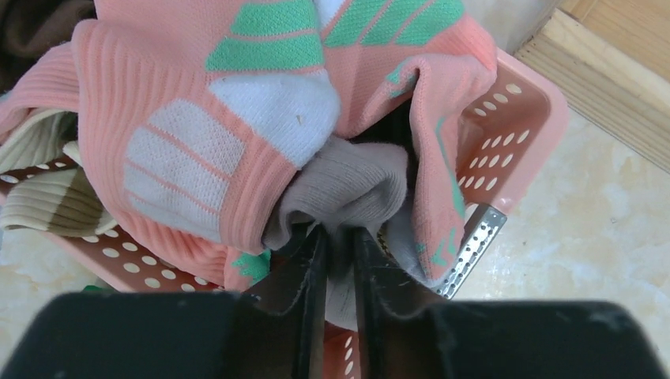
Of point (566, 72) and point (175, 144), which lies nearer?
point (175, 144)

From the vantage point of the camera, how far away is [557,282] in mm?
245

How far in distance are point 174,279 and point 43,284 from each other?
0.529 ft

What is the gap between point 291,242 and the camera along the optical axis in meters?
0.121

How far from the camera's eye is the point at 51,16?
182mm

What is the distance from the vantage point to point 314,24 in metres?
0.127

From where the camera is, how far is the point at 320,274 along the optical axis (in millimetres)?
105

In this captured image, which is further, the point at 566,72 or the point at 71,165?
the point at 566,72

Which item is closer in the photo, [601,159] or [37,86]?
[37,86]

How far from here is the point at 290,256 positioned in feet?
0.340

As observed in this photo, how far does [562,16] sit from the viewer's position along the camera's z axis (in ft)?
0.628

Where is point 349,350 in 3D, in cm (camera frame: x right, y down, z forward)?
(0.6, 9.8, 20.7)

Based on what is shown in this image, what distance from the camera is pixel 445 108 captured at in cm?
13.4

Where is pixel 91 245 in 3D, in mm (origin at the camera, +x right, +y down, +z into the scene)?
(-136, 30, 184)

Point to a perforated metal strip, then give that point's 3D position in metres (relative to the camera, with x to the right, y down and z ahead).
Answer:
(474, 249), at (0.065, 0.029, 0.166)

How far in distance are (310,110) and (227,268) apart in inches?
4.07

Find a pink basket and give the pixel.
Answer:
(513, 119)

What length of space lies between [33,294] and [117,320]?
0.333 meters

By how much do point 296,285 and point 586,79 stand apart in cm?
22.3
